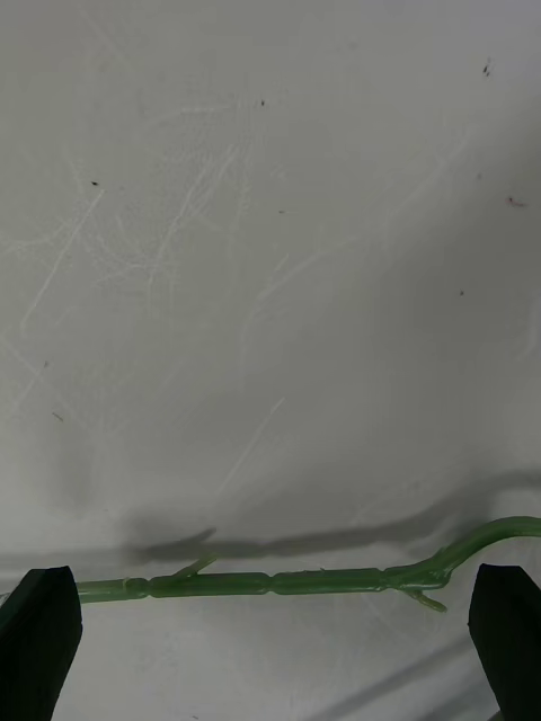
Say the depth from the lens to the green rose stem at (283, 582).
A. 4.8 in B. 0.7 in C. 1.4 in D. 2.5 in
A. 4.8 in

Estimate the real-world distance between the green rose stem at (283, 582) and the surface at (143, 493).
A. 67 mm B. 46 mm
B. 46 mm

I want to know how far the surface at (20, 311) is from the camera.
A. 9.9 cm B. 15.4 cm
A. 9.9 cm

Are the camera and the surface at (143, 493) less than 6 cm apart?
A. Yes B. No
B. No

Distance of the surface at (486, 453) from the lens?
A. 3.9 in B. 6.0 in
A. 3.9 in

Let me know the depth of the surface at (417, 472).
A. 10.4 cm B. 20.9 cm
A. 10.4 cm

